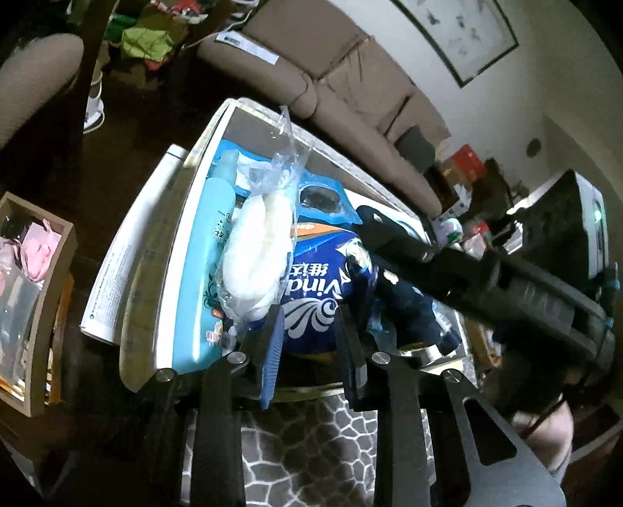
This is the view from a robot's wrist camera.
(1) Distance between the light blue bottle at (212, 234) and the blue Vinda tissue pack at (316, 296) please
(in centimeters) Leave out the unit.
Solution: 8
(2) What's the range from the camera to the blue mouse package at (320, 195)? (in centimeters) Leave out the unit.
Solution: 25
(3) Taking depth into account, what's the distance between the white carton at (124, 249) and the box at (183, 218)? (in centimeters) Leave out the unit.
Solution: 25
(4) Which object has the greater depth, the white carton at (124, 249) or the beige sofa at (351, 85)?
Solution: beige sofa
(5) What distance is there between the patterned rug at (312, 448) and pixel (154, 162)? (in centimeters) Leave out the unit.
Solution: 98
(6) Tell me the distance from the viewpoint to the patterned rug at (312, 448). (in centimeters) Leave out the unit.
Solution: 19
